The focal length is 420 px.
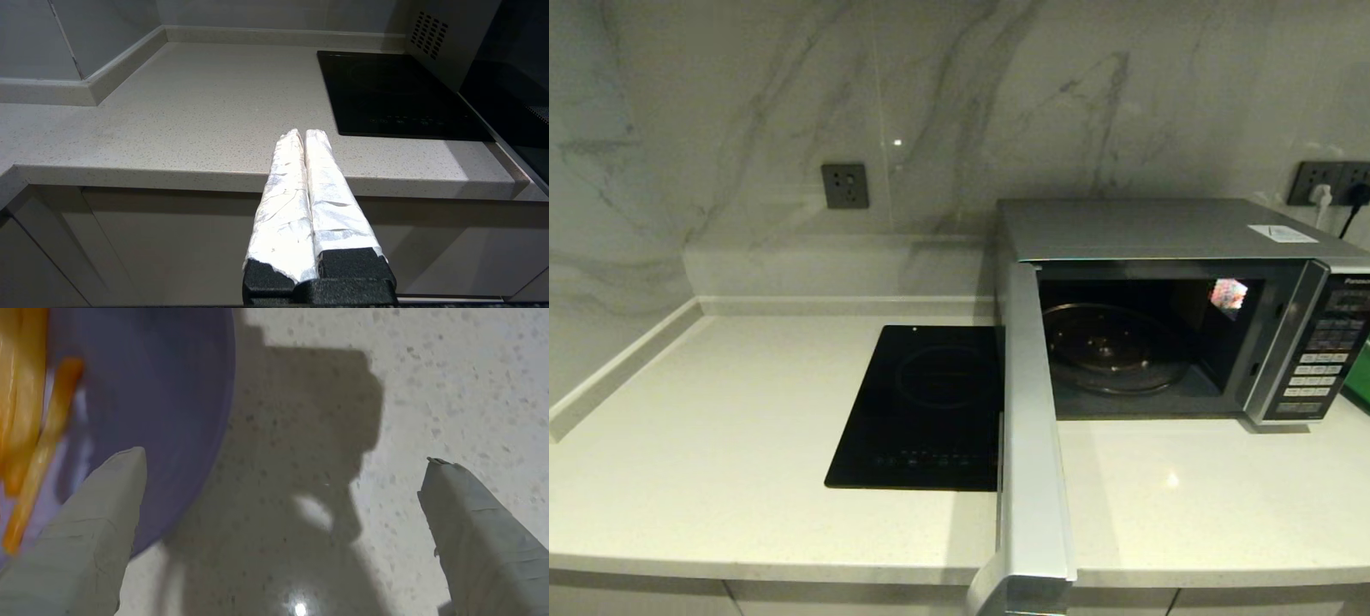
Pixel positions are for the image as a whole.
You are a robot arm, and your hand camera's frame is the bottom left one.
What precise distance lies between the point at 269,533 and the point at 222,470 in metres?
0.04

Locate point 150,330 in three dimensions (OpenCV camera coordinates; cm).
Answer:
(-5.1, -5.4, 17.4)

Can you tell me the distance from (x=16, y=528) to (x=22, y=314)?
94 millimetres

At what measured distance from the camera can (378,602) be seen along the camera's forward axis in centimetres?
21.1

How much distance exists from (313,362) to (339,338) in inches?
0.54

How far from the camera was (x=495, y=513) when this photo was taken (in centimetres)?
10.2

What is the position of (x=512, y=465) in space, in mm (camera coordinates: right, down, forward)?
(106, 2, 195)

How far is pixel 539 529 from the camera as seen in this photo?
20.3 centimetres

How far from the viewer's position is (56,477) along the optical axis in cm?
18.7

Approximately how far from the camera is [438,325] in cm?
18.0

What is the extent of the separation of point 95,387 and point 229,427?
0.06m

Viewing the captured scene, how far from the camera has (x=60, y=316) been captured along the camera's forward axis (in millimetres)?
172

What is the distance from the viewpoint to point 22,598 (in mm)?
70

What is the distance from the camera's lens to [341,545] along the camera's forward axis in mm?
204
